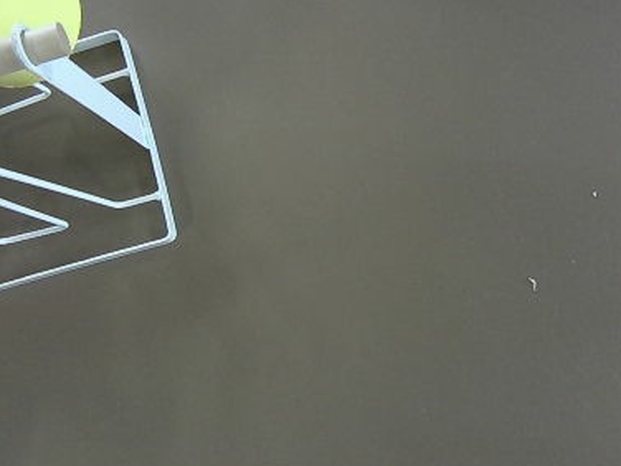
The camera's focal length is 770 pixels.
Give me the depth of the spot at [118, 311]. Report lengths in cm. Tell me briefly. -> Looking through the camera, the spot at [118, 311] is about 45.6cm away.
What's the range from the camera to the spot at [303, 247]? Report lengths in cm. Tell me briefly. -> The camera is separated from the spot at [303, 247] by 45.3cm.
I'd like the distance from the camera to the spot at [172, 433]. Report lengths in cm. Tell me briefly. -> From the lens, the spot at [172, 433] is about 44.9cm away.
